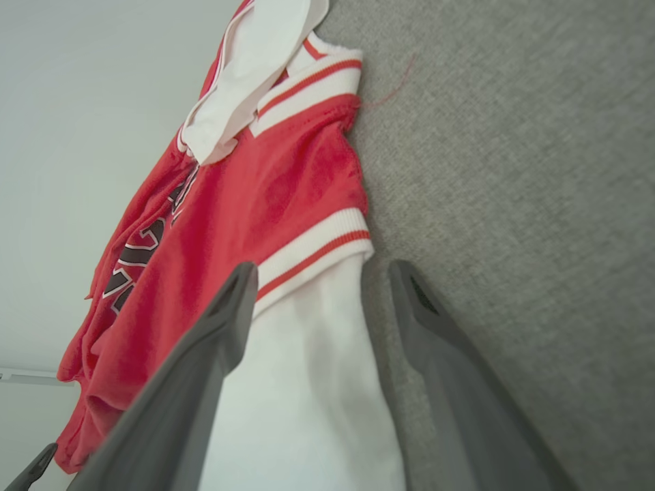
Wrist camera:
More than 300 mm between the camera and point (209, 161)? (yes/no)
No.
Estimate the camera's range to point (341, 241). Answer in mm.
101 mm.
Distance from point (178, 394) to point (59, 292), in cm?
95.5 cm.
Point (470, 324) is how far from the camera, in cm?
8.4 cm.
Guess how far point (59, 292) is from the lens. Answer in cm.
77.9 cm.
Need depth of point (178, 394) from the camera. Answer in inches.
2.5 in.
